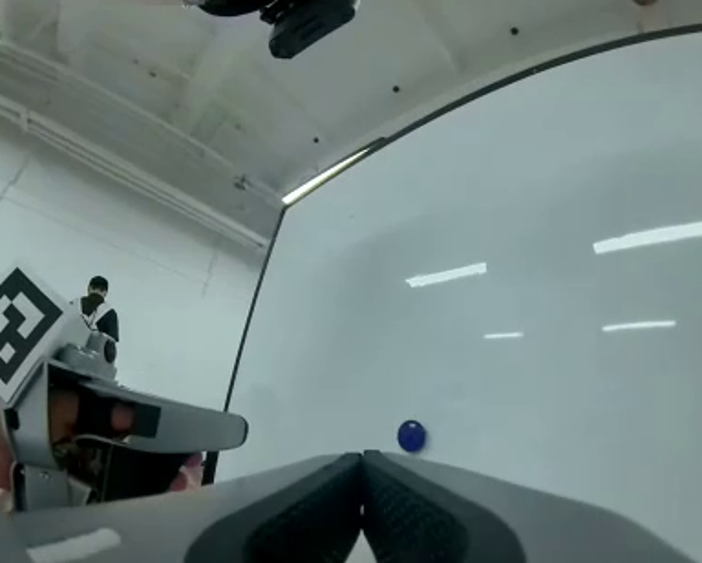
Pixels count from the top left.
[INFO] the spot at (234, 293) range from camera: 332.4 centimetres.
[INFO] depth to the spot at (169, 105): 251.6 centimetres.
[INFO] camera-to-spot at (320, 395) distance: 34.2 centimetres.
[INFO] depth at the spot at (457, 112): 37.2 centimetres.
